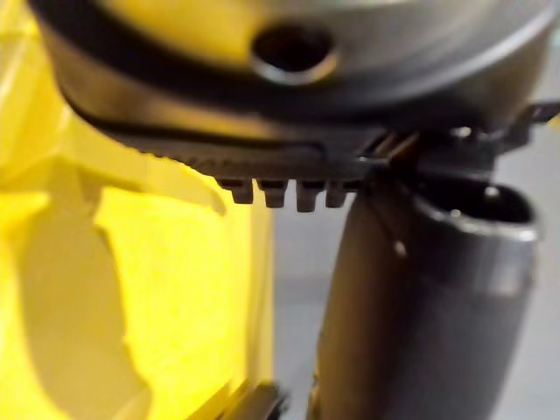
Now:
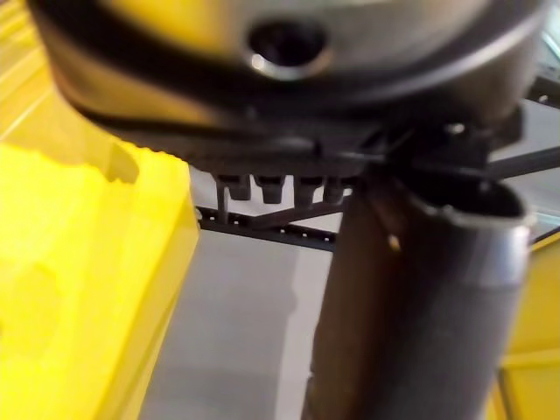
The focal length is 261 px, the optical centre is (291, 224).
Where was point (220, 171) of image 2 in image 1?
on the gripper
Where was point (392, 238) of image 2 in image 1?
on the gripper
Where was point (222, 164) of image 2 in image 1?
on the gripper
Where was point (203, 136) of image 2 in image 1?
on the gripper
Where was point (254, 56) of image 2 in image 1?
moved
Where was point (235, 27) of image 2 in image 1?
moved
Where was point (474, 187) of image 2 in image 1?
on the gripper
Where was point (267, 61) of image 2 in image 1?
moved
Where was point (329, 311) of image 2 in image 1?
on the gripper
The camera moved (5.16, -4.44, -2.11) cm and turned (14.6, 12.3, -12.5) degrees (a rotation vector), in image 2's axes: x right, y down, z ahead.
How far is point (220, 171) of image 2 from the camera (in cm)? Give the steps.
Match in image 1: it moves with the camera, so can't triangulate
Depth by eye ≈ 7.5 cm
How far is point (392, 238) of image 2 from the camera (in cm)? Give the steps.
Match in image 1: it moves with the camera, so can't triangulate
Depth by eye ≈ 4.9 cm
